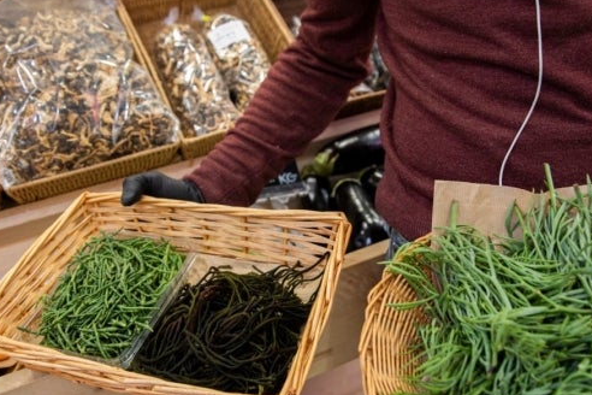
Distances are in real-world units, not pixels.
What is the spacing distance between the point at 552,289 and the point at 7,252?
4.15ft

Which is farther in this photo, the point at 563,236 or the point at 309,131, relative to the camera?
the point at 309,131

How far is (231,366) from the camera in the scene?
94cm

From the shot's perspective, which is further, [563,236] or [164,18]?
[164,18]

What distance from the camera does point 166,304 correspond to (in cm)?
107

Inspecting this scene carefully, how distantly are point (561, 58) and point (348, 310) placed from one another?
0.63 m

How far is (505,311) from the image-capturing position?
2.38 ft

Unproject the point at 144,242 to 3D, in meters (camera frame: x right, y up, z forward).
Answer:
(-0.28, -0.08, 1.15)

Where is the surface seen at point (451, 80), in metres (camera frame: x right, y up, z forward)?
(0.24, 0.18, 0.94)

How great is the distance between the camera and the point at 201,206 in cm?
110

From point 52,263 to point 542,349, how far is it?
2.74 feet

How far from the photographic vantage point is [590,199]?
810 mm

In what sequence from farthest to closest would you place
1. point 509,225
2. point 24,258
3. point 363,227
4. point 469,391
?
point 363,227 → point 24,258 → point 509,225 → point 469,391

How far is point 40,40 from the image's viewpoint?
1.61 meters

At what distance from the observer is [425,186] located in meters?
1.01

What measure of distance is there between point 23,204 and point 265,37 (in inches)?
35.1

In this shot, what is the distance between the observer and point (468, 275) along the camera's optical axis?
2.57 ft

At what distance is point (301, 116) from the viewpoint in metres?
1.15

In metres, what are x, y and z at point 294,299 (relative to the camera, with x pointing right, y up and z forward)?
(0.00, -0.17, 1.03)

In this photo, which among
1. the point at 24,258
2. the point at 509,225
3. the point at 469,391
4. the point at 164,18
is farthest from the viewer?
the point at 164,18

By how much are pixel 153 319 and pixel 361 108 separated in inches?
39.1

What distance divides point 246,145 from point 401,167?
288mm
